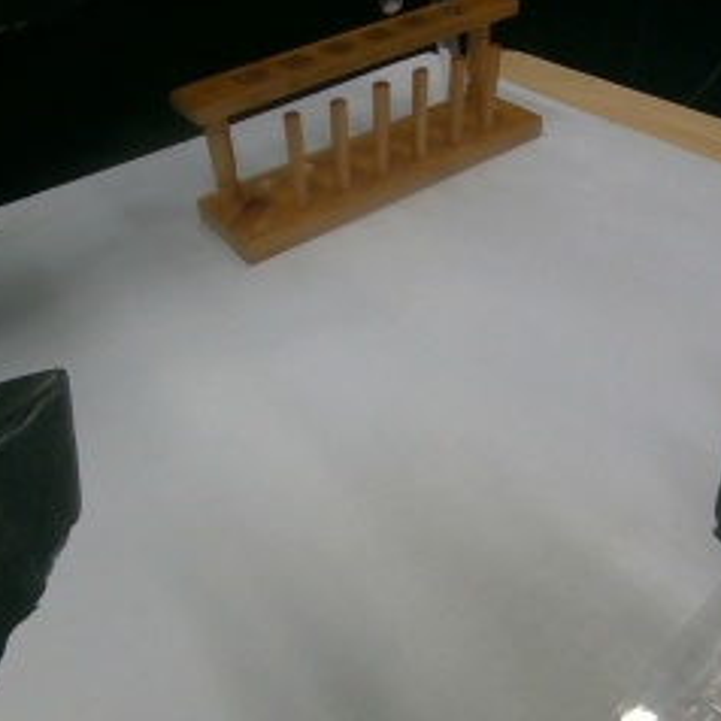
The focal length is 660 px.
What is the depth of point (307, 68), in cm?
37.2
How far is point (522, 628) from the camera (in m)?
0.223
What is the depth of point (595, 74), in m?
1.461
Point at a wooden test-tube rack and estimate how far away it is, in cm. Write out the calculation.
Position in the image: (271, 210)
Edge pixels: (335, 36), (390, 200)
Span in the image = √((390 - 335)² + (200 - 36)²) = 173 px
Real span ≈ 10.1 cm
Distance = focal length × real span / span in the image = 660 × 10.1 / 173 = 38.5 cm
